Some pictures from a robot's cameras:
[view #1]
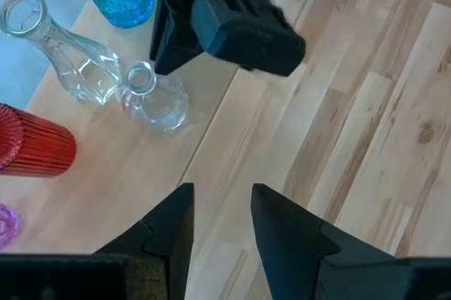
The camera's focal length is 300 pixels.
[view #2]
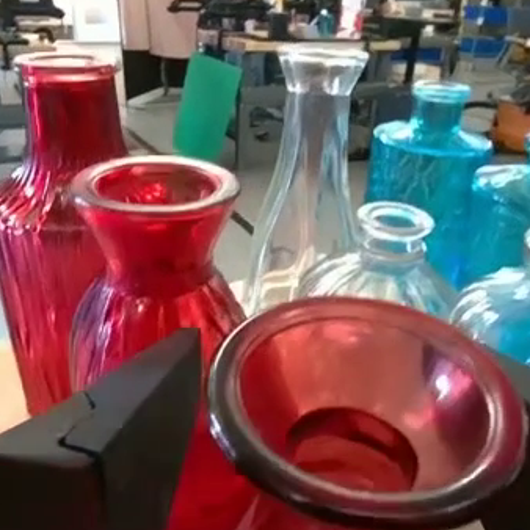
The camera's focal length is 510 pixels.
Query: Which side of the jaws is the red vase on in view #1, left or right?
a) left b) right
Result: a)
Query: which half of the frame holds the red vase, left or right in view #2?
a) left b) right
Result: a)
